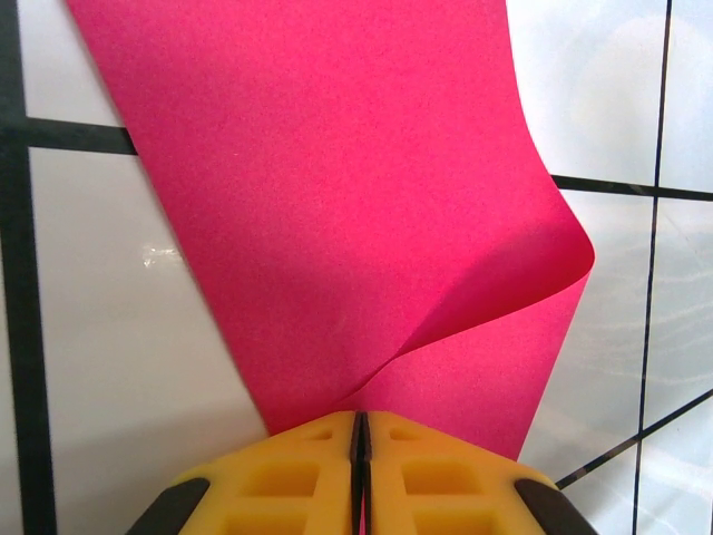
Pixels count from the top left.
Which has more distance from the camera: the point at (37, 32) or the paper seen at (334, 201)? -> the paper seen at (334, 201)
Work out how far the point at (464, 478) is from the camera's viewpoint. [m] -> 0.068 m
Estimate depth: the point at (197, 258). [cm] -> 7.4 cm
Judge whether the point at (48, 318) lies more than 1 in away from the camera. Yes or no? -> yes
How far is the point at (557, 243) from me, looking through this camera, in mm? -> 127 mm
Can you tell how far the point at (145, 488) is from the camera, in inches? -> 2.9 in
